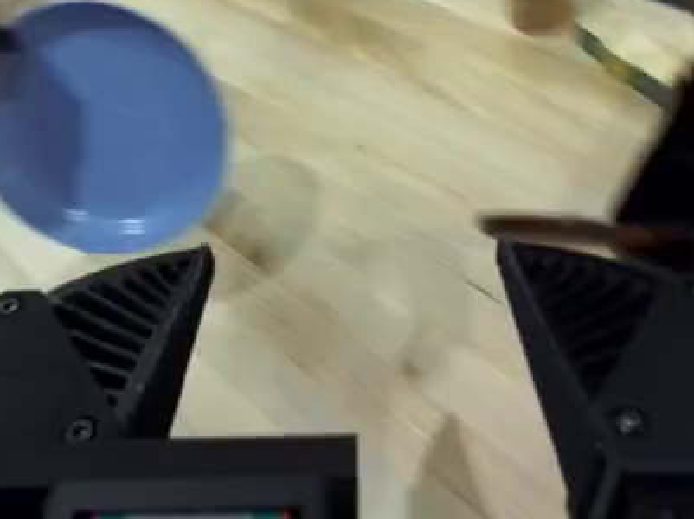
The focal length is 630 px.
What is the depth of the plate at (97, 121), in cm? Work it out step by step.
True size: about 16.8 cm
Edges: (19, 218), (179, 41)
Apparent size = sqrt((179 - 19)^2 + (218 - 41)^2) = 239 px
Distance = focal length * true size / apparent size = 630 * 16.8 / 239 = 44.3 cm
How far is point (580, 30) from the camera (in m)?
0.563
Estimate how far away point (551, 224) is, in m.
0.273
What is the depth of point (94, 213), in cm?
46.2
